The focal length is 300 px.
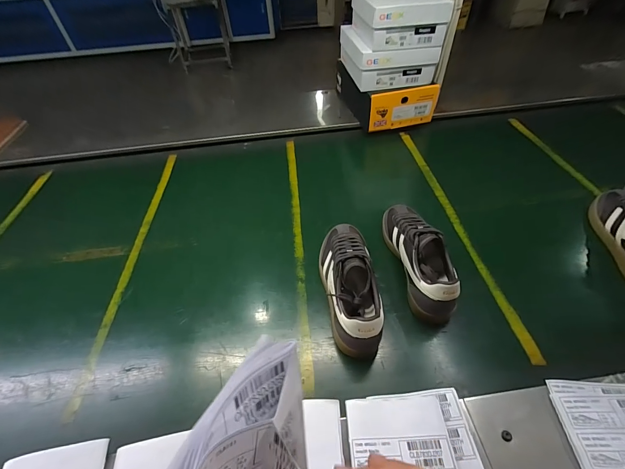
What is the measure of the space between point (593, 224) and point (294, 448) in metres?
0.747

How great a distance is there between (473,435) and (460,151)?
1.020m

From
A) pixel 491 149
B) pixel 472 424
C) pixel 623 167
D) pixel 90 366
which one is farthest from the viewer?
pixel 491 149

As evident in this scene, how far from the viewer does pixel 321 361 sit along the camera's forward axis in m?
0.480

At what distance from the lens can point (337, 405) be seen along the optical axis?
0.386 m

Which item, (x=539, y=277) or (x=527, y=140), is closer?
(x=539, y=277)

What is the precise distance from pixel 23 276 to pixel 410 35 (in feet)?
3.331

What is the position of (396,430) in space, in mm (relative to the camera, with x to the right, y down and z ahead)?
(102, 239, 371)

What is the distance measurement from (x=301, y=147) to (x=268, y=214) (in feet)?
1.030

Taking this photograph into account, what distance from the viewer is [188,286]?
0.579m

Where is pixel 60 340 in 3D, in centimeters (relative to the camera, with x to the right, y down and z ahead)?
(-44.0, 18.6, 53.2)

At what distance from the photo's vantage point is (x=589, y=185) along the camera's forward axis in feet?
2.369

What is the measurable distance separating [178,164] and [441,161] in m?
0.976

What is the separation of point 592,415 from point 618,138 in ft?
2.689

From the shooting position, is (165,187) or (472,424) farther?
(165,187)

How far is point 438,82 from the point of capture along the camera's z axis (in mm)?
881

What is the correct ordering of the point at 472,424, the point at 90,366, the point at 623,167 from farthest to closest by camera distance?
the point at 623,167, the point at 90,366, the point at 472,424

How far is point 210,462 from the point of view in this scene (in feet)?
0.464

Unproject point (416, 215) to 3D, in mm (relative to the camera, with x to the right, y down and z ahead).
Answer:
(211, -39, 617)

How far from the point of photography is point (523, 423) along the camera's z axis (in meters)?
0.399

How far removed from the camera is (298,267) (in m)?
0.602

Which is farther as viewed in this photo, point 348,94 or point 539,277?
point 348,94

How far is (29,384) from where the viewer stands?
48.1 cm
